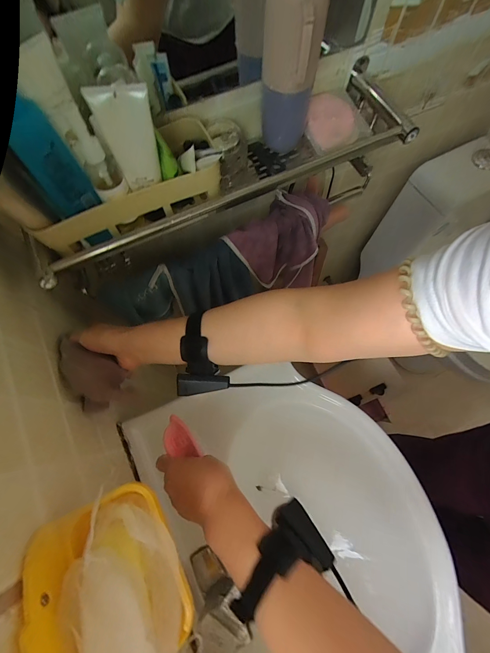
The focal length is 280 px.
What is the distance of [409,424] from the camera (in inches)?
42.08

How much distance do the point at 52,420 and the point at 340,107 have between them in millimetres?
597

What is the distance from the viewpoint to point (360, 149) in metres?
0.420

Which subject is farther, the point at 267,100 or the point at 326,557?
the point at 267,100

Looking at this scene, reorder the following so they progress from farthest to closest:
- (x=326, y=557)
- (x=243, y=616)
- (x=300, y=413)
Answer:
1. (x=300, y=413)
2. (x=326, y=557)
3. (x=243, y=616)

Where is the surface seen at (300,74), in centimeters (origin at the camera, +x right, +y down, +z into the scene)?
(6.4, -29.3, 32.8)

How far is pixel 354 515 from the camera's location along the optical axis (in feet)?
1.671

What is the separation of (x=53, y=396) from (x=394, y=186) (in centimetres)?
94.2

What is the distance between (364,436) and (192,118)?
22.77 inches

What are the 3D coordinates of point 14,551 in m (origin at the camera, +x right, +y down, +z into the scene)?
(-0.179, 0.175, 0.219)

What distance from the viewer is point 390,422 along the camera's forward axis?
108.4cm

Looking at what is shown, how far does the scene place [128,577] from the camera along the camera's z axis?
242mm

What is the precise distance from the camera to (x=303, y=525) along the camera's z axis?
1.028 feet

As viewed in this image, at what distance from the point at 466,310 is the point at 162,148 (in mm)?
356

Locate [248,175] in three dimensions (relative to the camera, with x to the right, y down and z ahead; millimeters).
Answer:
(6, -249, 466)

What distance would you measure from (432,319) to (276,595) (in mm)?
266

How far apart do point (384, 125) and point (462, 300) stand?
0.418 metres

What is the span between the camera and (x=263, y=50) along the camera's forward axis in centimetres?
34.8

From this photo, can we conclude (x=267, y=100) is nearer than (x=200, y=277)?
Yes

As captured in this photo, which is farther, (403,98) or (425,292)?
(403,98)

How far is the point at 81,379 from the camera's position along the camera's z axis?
1.234ft

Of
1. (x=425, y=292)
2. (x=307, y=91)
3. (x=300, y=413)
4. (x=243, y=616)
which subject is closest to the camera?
(x=425, y=292)

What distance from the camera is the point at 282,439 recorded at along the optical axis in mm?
542
